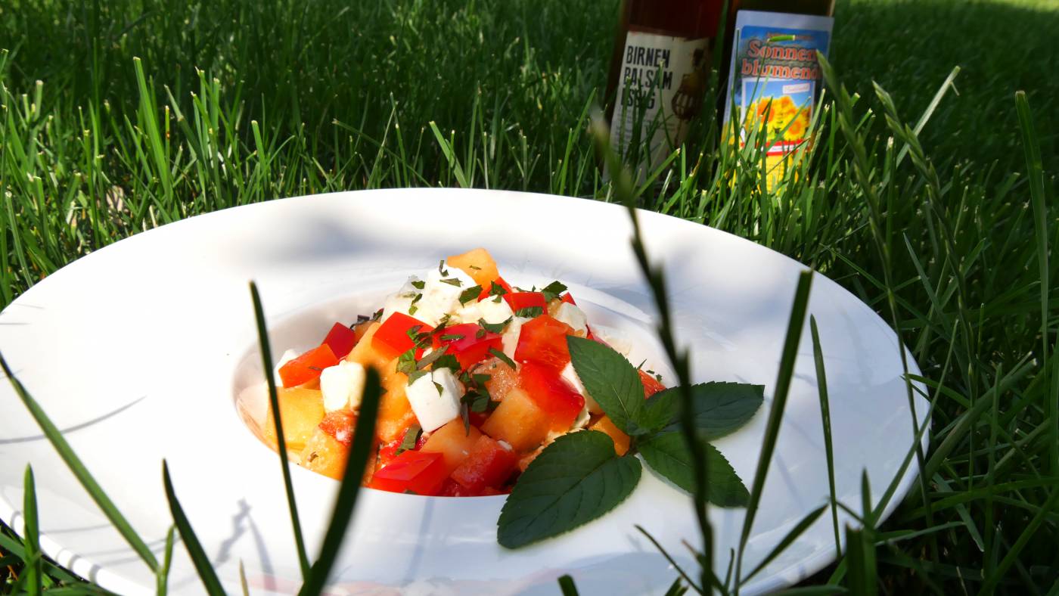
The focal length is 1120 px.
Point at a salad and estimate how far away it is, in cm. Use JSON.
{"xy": [446, 384], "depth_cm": 33.2}
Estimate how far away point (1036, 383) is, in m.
0.289
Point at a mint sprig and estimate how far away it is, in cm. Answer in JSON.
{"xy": [611, 476], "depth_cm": 26.8}
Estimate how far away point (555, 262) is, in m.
0.406
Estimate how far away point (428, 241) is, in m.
0.409
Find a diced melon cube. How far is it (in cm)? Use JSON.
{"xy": [393, 405], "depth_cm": 33.7}
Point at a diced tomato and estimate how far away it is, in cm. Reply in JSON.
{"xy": [412, 473], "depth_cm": 31.0}
